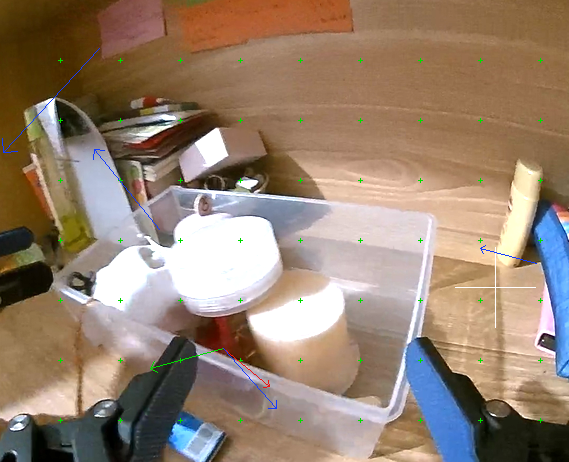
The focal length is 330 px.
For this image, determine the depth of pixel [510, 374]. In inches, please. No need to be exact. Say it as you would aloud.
seven inches
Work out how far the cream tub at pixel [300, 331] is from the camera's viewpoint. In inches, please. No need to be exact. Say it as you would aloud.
six inches
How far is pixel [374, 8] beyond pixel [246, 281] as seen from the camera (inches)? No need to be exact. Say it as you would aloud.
three inches
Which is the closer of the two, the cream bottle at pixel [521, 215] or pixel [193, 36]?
the cream bottle at pixel [521, 215]
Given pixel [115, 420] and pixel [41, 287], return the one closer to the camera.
pixel [115, 420]
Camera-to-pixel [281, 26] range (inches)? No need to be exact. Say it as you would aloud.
twelve inches
